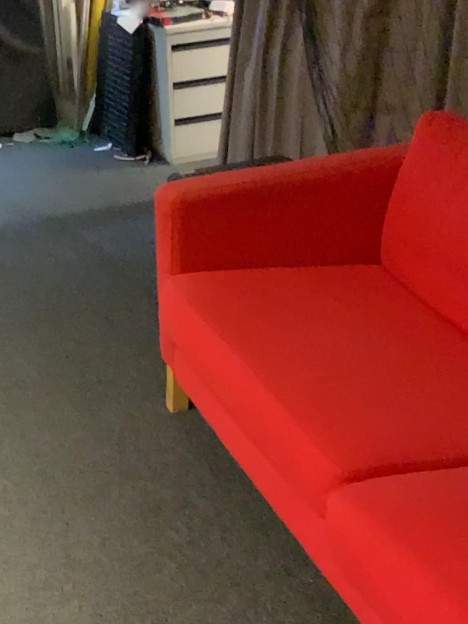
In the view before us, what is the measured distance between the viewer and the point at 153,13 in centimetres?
477

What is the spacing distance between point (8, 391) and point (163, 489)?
68 cm

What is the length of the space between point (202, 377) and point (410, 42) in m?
1.48

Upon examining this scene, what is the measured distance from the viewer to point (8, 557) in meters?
2.25

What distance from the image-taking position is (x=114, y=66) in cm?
503

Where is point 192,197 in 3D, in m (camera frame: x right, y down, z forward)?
(-0.10, -0.28, 2.53)

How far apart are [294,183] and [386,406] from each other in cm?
78

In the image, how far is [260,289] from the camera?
248cm

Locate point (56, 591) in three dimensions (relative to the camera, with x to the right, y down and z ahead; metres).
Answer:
(-0.37, 0.59, 2.15)

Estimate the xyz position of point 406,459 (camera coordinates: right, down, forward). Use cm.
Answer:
(31, 27, 190)

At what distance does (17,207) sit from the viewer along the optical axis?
4.36 m

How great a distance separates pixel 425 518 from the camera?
172cm

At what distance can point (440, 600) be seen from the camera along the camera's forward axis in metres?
1.53

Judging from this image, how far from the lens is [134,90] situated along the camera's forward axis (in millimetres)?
4929

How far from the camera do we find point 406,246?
8.61 feet
